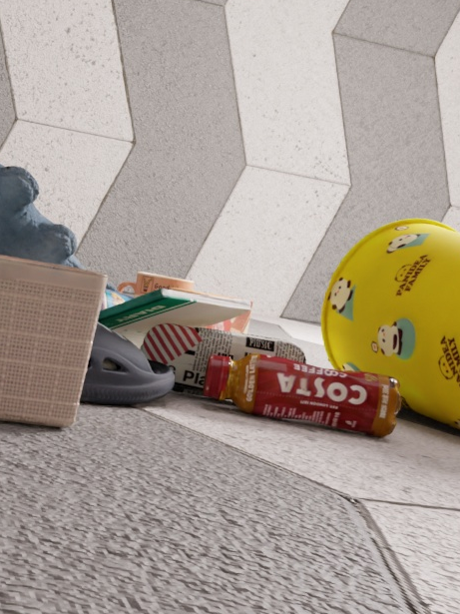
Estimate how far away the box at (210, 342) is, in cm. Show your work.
Opposite edges: (141, 347), (305, 362)
Real span ≈ 16.1 cm
Apparent span = √((305 - 141)² + (362 - 347)²) = 165 px
Focal length ≈ 920 px
Distance = focal length × real span / apparent span = 920 × 16.1 / 165 = 89.8 cm
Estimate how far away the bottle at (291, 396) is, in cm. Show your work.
Opposite edges: (206, 373), (400, 408)
Real span ≈ 18.3 cm
Apparent span = √((400 - 206)² + (408 - 373)²) = 197 px
Distance = focal length × real span / apparent span = 920 × 18.3 / 197 = 85.5 cm
